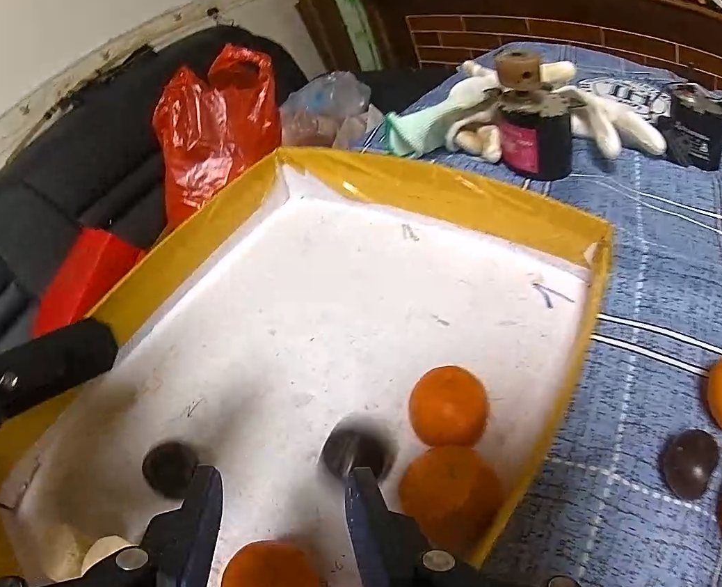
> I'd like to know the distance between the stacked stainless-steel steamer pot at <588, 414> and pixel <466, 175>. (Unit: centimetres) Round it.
No stacked stainless-steel steamer pot visible.
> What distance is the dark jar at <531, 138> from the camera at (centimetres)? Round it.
27
